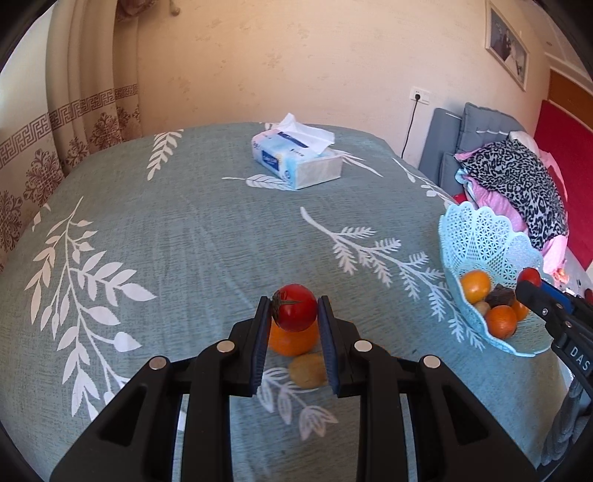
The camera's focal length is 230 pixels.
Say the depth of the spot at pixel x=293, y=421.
approximately 12.0 centimetres
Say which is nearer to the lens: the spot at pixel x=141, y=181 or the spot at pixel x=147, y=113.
the spot at pixel x=141, y=181
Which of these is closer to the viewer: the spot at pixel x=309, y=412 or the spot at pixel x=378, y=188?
the spot at pixel x=309, y=412
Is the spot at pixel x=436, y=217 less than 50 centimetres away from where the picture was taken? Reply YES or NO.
YES
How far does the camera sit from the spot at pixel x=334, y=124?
approximately 107.0 centimetres
